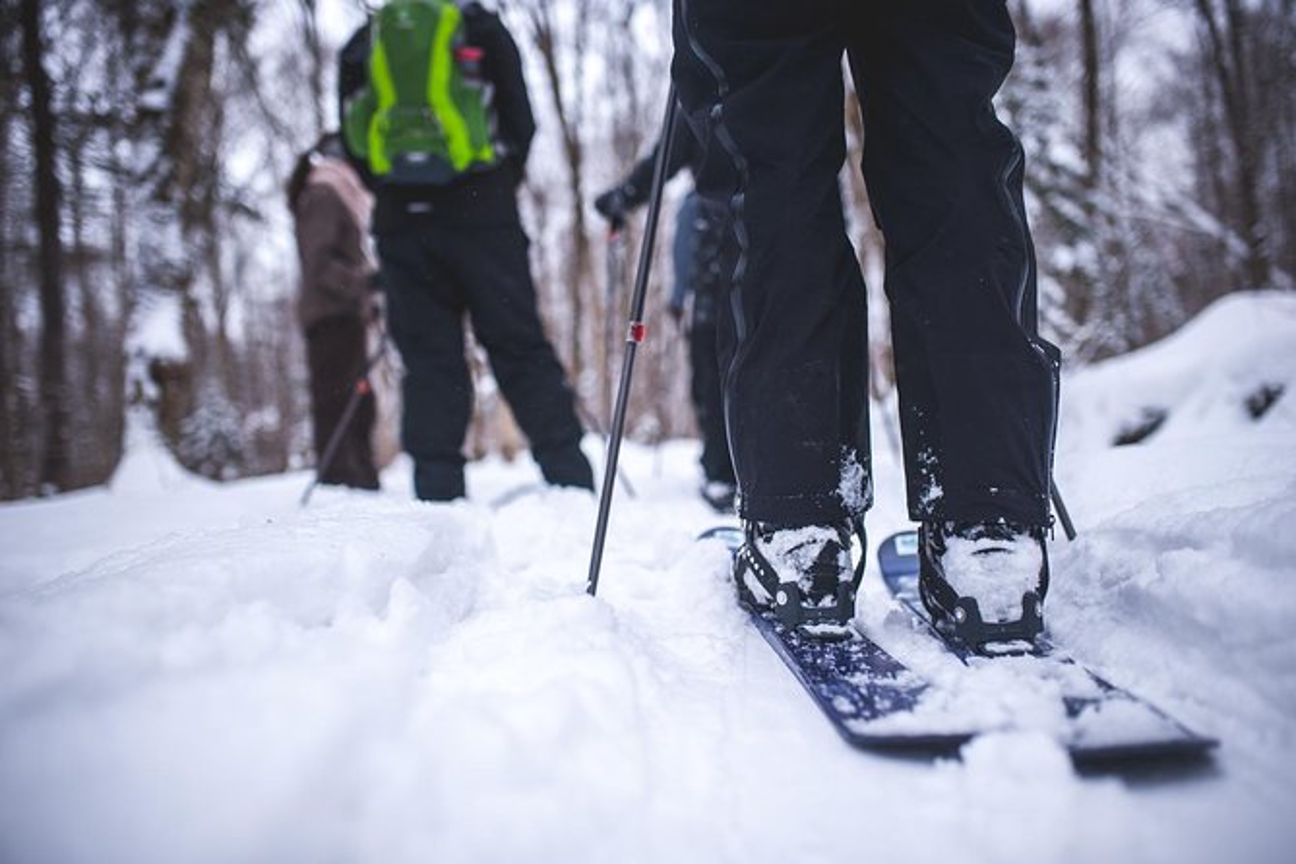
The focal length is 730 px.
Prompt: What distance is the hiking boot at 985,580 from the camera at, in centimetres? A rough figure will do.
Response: 109 centimetres

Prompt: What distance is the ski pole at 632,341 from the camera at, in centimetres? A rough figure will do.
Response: 153 centimetres

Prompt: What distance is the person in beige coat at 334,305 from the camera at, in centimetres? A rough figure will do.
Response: 335 centimetres

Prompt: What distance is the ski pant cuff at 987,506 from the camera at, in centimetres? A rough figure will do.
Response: 110 centimetres

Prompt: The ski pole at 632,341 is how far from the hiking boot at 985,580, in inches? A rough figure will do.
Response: 32 inches

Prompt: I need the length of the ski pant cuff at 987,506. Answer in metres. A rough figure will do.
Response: 0.21 metres

